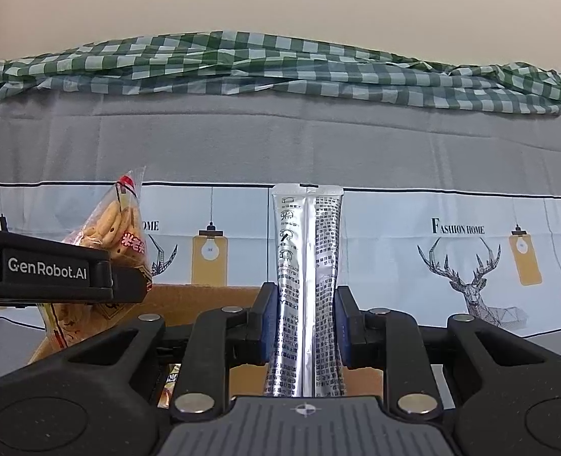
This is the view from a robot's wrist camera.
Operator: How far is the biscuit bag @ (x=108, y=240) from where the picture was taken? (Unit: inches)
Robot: 7.1 in.
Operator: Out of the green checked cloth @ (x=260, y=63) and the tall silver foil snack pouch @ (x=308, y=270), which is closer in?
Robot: The tall silver foil snack pouch.
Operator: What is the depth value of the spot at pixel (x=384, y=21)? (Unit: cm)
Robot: 77.6 cm.
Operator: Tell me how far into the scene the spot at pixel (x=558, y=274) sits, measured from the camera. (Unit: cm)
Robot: 61.7 cm.
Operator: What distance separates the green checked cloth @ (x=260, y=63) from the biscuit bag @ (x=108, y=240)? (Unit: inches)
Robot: 21.9 in.
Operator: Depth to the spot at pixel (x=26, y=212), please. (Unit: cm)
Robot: 59.9 cm.
